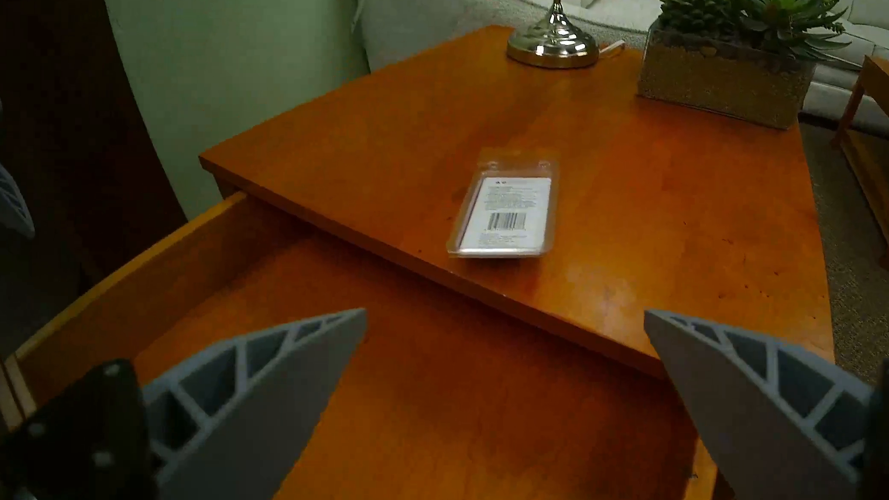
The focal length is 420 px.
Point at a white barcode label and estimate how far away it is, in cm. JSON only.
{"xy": [507, 222], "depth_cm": 30.0}
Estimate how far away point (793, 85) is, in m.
0.45
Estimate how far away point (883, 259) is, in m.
1.17
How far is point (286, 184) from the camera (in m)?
0.35
